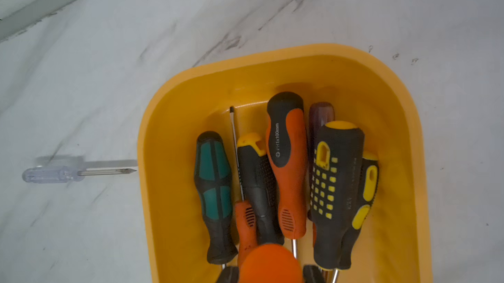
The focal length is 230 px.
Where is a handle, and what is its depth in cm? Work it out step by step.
Location: (211, 166)
Edges: (200, 200), (230, 195)
Size in pixels = sqrt((230 - 200)^2 + (200 - 195)^2) = 30 px
Actual size: about 2.3 cm
Distance from the camera = focal length * actual size / size in pixels = 230 * 2.3 / 30 = 17.6 cm
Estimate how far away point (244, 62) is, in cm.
12.7
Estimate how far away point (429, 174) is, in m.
0.166
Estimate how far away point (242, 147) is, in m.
0.173
